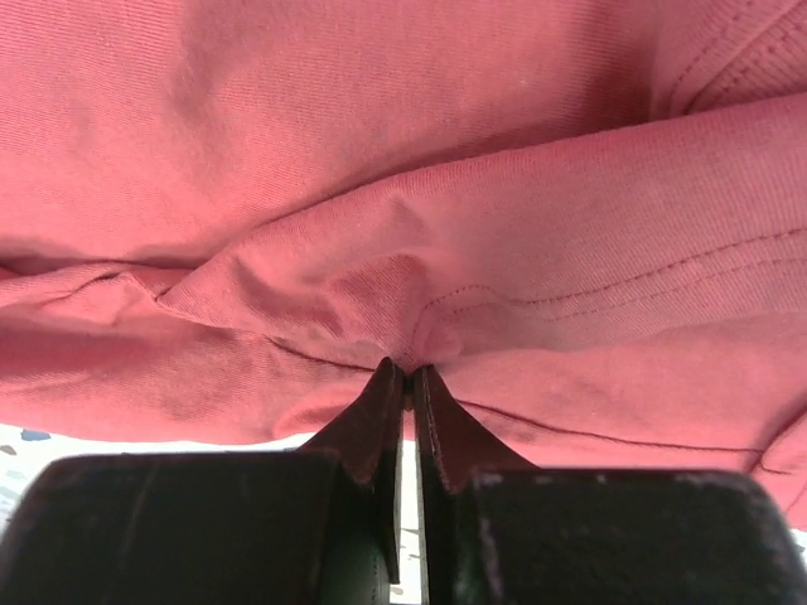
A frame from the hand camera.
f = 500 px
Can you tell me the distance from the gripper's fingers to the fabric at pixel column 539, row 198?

70 mm

